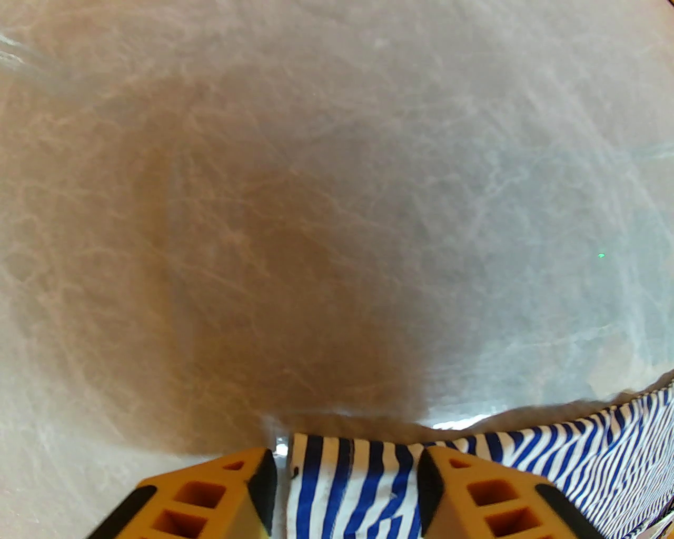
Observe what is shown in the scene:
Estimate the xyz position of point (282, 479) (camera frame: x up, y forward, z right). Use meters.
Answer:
(-0.063, 0.097, -0.017)

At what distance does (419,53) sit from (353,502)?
13.4cm

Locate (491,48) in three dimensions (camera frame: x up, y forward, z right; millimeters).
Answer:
(72, 82, 48)

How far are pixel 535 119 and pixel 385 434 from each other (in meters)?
0.110

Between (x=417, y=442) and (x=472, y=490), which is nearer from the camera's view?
(x=472, y=490)

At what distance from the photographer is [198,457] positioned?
95 mm

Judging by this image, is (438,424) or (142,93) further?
(438,424)

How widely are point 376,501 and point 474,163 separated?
105 millimetres

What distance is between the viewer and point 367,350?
0.312ft

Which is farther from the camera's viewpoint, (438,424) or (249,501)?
(438,424)

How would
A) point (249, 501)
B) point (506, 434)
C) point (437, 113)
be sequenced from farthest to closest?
1. point (506, 434)
2. point (437, 113)
3. point (249, 501)

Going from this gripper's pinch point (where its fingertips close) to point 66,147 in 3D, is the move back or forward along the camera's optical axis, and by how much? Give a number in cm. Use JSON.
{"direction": "back", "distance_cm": 2.0}

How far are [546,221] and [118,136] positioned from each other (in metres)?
0.128

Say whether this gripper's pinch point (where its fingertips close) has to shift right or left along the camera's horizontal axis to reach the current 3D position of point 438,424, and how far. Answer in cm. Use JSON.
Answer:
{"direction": "right", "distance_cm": 3.8}

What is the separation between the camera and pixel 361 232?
8.9cm

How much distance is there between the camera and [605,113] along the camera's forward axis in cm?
9.2

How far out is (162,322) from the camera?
0.086m

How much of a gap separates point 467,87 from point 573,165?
46 millimetres

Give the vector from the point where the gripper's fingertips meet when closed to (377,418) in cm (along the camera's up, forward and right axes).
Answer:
(0.4, 0.8, 1.7)

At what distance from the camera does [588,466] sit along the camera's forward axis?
4.61 inches

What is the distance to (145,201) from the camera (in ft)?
0.260

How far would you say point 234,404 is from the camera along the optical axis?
0.305 feet

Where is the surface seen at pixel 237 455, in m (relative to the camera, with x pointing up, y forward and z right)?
(-0.045, 0.080, -0.026)

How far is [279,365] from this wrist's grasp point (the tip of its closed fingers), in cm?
2.5

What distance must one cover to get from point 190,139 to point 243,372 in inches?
2.48

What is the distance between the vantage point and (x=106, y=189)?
3.02 inches

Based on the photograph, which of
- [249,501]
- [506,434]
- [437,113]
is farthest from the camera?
[506,434]
